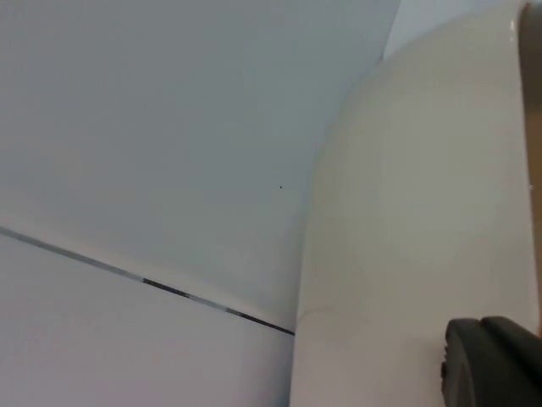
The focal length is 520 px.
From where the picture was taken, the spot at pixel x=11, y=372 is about 27.5 cm away.
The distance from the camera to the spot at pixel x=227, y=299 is 40.9 cm.
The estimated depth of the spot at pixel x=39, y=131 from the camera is 27.0 cm.
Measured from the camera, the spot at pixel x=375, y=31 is 53.9 cm away.
